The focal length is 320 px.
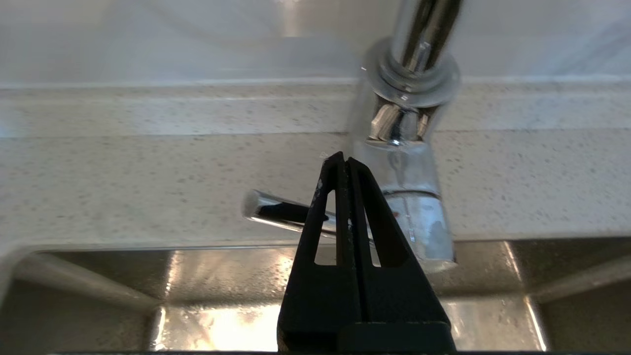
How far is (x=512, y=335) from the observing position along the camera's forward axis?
0.351 m

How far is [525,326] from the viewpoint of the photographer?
0.354 meters

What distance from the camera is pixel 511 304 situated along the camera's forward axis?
1.222ft

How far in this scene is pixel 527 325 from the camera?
355 mm
